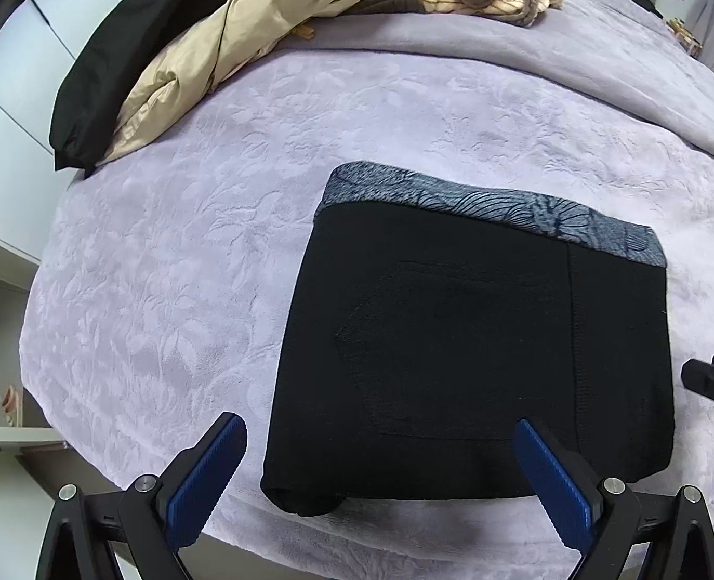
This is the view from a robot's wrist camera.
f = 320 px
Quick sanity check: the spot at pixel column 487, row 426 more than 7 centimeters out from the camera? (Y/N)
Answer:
Y
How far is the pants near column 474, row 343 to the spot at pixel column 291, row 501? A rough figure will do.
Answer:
Approximately 14 centimeters.
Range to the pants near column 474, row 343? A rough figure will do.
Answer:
16 centimeters or so.
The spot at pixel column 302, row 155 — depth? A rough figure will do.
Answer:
The spot at pixel column 302, row 155 sits about 29 centimeters away.
